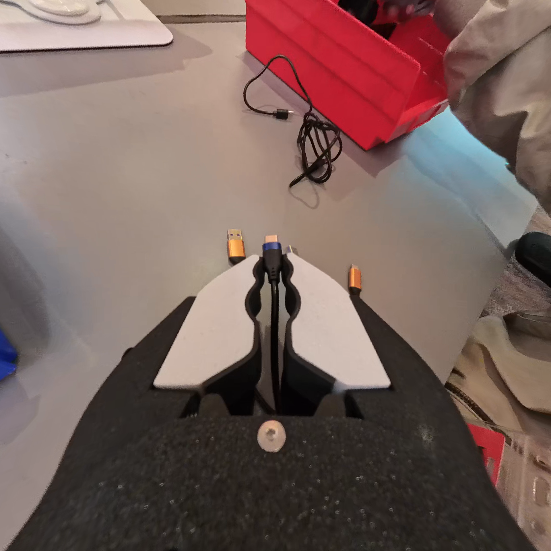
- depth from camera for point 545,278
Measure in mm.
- The camera is 292 mm from point 545,278.
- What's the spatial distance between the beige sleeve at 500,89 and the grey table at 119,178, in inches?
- I get 15.7 in.
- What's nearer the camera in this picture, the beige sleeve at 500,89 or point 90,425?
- Should be point 90,425.
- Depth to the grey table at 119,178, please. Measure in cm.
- Its depth is about 21.1 cm.
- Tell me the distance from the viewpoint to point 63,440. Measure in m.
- That's 0.128 m.
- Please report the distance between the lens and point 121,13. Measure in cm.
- 32.4 cm from the camera.
